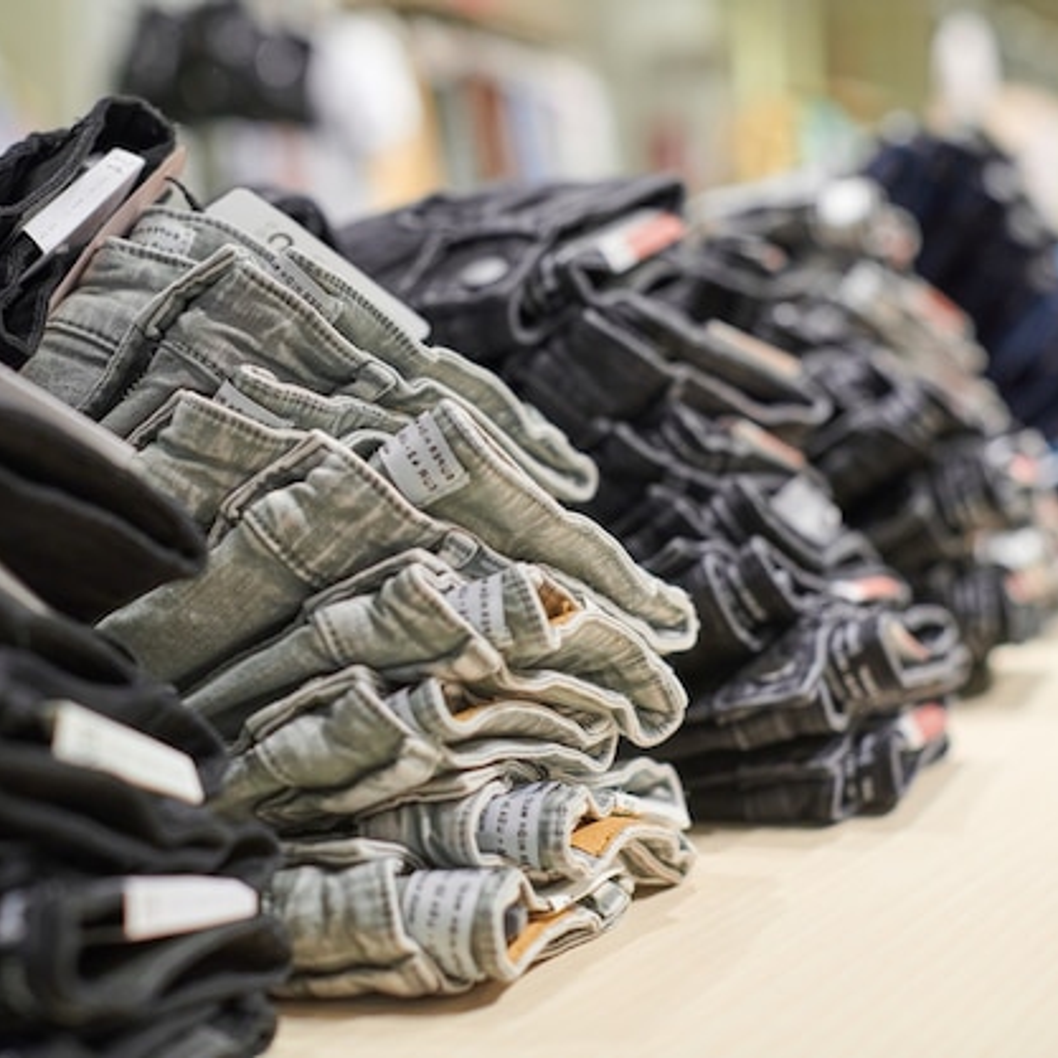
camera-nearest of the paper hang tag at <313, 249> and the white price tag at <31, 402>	The white price tag.
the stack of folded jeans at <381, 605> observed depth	87.7cm.
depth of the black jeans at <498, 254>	118.2cm.
